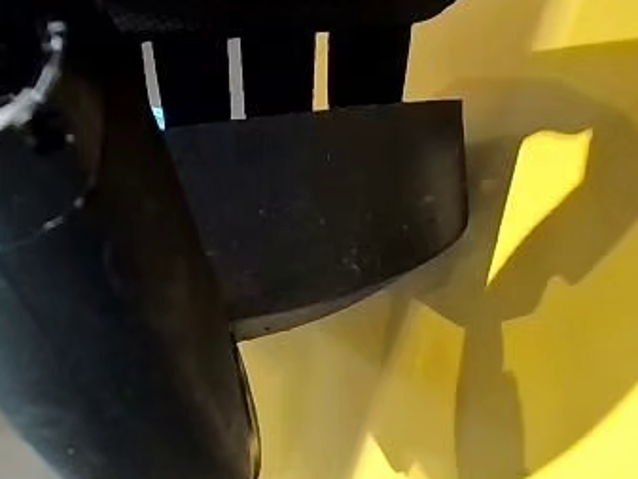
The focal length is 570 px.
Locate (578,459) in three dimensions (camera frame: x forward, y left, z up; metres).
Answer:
(0.101, -0.041, -0.036)

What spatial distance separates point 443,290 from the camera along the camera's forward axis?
135mm

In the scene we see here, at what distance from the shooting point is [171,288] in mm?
63

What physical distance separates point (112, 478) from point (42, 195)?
0.04m

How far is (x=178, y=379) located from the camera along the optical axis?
0.07 metres

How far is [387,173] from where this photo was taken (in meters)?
0.10

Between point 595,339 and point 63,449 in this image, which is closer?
point 63,449

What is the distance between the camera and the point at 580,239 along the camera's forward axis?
4.34 inches

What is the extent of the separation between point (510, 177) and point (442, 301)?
0.100ft

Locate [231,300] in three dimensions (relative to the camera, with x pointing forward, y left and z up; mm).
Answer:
(82, 13, -9)

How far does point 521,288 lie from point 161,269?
80 millimetres

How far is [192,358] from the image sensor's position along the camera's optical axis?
2.65 inches

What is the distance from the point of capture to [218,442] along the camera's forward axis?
0.243 ft

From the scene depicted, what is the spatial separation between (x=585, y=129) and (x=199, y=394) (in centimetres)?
8.7

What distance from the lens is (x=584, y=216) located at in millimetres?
111

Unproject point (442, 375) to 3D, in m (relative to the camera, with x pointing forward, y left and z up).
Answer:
(0.129, -0.026, -0.029)

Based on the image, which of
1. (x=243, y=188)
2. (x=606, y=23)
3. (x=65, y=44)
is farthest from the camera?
(x=606, y=23)

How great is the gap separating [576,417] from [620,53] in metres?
0.07

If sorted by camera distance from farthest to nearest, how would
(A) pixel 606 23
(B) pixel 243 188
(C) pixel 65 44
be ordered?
1. (A) pixel 606 23
2. (B) pixel 243 188
3. (C) pixel 65 44

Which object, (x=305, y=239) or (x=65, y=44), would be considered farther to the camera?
(x=305, y=239)

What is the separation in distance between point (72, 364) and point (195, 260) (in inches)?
0.71

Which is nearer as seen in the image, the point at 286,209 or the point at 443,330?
the point at 286,209

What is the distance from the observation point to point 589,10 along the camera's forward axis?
4.76 inches
